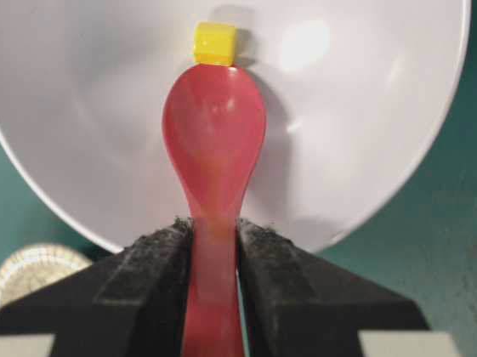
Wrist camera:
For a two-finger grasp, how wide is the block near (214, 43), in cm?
1.6 cm
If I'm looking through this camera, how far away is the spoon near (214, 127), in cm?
18.8 cm
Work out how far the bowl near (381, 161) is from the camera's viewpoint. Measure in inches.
7.0 in
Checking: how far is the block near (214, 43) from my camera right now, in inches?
8.1 in
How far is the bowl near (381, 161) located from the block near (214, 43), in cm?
7.6 cm
